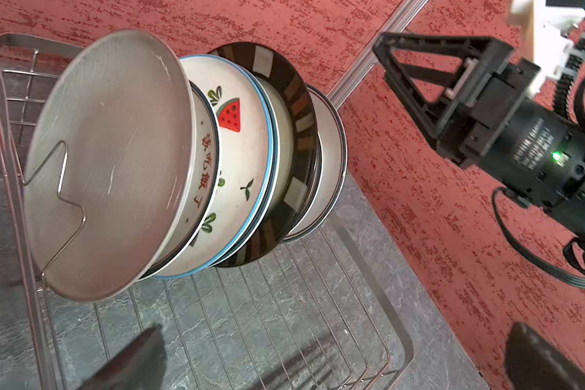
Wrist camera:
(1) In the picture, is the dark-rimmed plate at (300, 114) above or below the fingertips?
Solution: above
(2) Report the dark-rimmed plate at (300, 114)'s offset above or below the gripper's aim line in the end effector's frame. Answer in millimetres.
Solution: down by 36 millimeters
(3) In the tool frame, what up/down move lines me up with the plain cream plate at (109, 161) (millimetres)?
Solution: down by 51 millimeters
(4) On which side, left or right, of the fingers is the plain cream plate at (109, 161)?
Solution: left
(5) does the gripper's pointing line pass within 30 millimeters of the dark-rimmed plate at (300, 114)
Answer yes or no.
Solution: no
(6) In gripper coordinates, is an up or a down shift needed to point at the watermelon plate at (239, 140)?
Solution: down
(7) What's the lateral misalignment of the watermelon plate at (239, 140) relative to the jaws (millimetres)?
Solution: left by 88 millimeters
